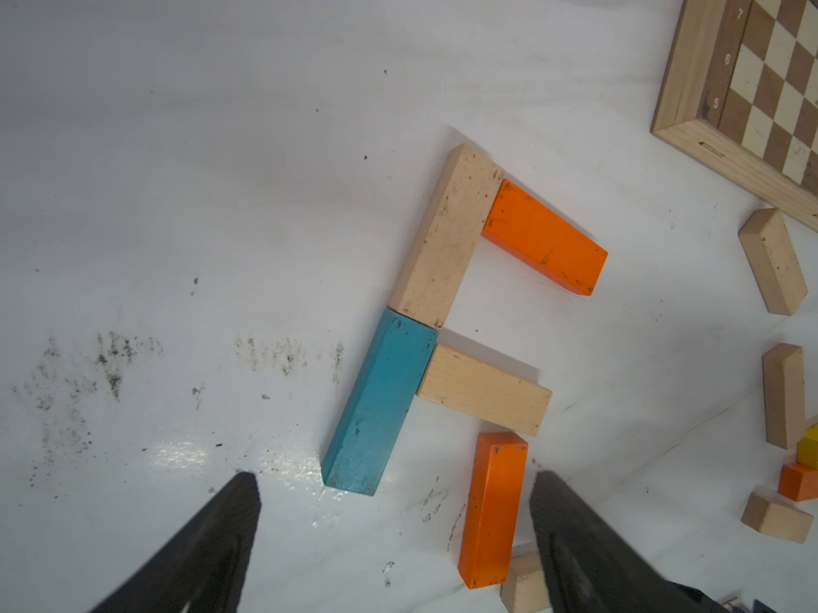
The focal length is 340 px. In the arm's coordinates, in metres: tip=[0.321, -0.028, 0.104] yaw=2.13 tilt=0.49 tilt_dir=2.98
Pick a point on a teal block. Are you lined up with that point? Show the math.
Teal block: at (403, 346)
Where the gripper would land: (338, 380)
Error right in the picture ≈ 0.031 m
Error up in the picture ≈ 0.018 m
Picture right, in the arm's axes = (cos(yaw), sin(yaw)) = (cos(2.13), sin(2.13)) = (-0.531, 0.848)
Picture up, in the arm's axes = (-sin(yaw), cos(yaw)) = (-0.848, -0.531)
Move = error right · picture right + error up · picture up = 0.031 · (-0.531, 0.848) + 0.018 · (-0.848, -0.531) = (-0.032, 0.017) m
New position = tip + move = (0.321, -0.028) + (-0.032, 0.017) = (0.289, -0.011) m
Distance to move = √((-0.032)² + 0.017²) = 0.036 m
Lined up (within 0.02 m)? 0.036 ≥ 0.02, so no
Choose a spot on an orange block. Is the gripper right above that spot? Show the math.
Orange block: at (522, 226)
Where the gripper would land: (338, 380)
Error right in the picture ≈ 0.103 m
Error up in the picture ≈ 0.076 m
Picture right, in the arm's axes = (cos(yaw), sin(yaw)) = (cos(2.13), sin(2.13)) = (-0.531, 0.848)
Picture up, in the arm's axes = (-sin(yaw), cos(yaw)) = (-0.848, -0.531)
Move = error right · picture right + error up · picture up = 0.103 · (-0.531, 0.848) + 0.076 · (-0.848, -0.531) = (-0.119, 0.047) m
New position = tip + move = (0.321, -0.028) + (-0.119, 0.047) = (0.202, 0.019) m
Distance to move = √((-0.119)² + 0.047²) = 0.128 m
Lined up (within 0.02 m)? 0.128 ≥ 0.02, so no
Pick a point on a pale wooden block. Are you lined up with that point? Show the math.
Pale wooden block: at (471, 180)
Where the gripper would land: (338, 380)
Error right in the picture ≈ 0.069 m
Error up in the picture ≈ 0.099 m
Picture right, in the arm's axes = (cos(yaw), sin(yaw)) = (cos(2.13), sin(2.13)) = (-0.531, 0.848)
Picture up, in the arm's axes = (-sin(yaw), cos(yaw)) = (-0.848, -0.531)
Move = error right · picture right + error up · picture up = 0.069 · (-0.531, 0.848) + 0.099 · (-0.848, -0.531) = (-0.121, 0.006) m
New position = tip + move = (0.321, -0.028) + (-0.121, 0.006) = (0.200, -0.022) m
Distance to move = √((-0.121)² + 0.006²) = 0.121 m
Lined up (within 0.02 m)? 0.121 ≥ 0.02, so no
